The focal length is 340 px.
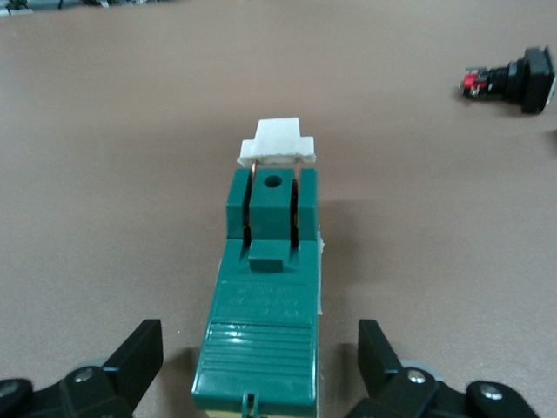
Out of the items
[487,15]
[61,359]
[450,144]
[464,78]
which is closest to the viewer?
[61,359]

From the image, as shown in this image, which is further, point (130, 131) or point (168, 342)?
point (130, 131)

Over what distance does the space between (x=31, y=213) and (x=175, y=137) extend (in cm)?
11.5

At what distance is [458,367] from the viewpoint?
0.14m

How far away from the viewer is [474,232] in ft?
0.62

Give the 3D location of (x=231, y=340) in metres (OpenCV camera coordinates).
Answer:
(-0.018, 0.047, 0.123)

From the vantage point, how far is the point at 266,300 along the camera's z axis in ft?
0.44

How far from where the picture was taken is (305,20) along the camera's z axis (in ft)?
1.52

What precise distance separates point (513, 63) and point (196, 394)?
32.4 cm

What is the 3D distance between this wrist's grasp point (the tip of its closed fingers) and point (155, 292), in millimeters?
61

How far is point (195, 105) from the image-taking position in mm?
313

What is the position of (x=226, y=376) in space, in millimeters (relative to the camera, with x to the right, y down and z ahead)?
(-19, 56, 115)

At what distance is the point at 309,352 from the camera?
0.390 feet

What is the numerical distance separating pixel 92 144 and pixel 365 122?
0.23m

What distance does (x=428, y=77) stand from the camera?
1.053 feet

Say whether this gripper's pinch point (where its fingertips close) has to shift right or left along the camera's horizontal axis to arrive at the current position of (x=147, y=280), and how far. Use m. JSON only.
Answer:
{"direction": "left", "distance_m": 0.062}

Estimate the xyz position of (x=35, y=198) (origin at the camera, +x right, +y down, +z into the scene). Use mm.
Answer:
(-174, -10, 237)

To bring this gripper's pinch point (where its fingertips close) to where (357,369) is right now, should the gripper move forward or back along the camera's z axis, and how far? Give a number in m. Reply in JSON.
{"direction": "back", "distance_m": 0.021}

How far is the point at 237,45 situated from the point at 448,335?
0.39 m

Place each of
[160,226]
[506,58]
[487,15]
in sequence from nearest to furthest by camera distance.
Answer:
[160,226] → [506,58] → [487,15]

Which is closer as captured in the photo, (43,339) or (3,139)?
(43,339)

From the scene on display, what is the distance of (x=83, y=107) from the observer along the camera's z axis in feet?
1.07

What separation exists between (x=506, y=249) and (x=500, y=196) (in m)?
0.04

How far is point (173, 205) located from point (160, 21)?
41.6 cm

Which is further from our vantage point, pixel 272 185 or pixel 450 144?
pixel 450 144

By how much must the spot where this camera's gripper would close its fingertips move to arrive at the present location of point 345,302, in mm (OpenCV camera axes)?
(42, -18, 1)

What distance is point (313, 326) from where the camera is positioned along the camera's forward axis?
0.409 feet
